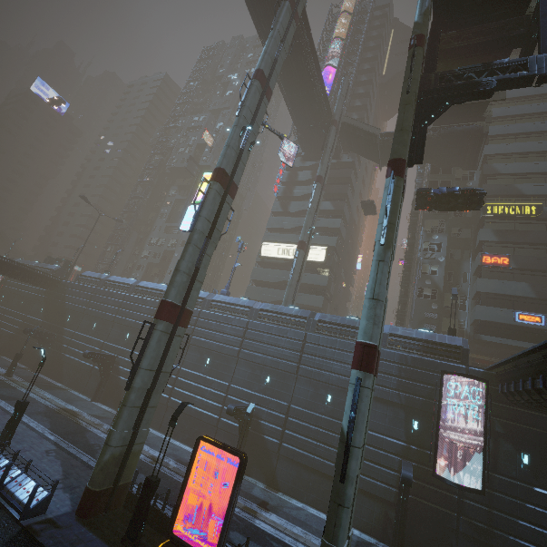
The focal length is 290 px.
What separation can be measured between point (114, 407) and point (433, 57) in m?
39.8

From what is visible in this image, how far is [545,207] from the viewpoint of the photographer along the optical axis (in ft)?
100

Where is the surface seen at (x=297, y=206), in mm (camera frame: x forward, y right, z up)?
(46017, 3768, 10711)

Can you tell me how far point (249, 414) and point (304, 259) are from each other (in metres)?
17.6

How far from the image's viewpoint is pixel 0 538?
11668 millimetres

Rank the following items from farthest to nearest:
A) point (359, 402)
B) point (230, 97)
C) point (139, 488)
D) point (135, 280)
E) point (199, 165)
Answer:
point (230, 97) → point (199, 165) → point (135, 280) → point (139, 488) → point (359, 402)

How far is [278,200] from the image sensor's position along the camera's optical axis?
4963 centimetres

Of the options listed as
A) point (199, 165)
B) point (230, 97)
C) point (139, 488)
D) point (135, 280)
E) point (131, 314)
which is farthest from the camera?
point (230, 97)

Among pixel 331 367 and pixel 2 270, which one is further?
pixel 2 270

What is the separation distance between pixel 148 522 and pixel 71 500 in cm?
392

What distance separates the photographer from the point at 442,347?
21.5 metres

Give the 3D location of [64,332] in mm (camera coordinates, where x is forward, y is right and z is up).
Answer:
(37920, -26891, -7576)

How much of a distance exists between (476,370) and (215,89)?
267 feet

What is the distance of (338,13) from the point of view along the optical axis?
61.7m

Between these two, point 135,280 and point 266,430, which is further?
point 135,280

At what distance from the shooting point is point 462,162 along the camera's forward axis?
36.1 metres

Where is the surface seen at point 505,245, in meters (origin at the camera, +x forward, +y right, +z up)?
(30.97, 25.10, 3.06)

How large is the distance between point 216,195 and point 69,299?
111 ft

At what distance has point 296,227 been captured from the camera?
147 ft

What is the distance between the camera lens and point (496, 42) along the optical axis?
18310 millimetres

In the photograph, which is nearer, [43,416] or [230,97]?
[43,416]

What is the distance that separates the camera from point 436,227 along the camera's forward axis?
117ft

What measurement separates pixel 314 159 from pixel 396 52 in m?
32.2
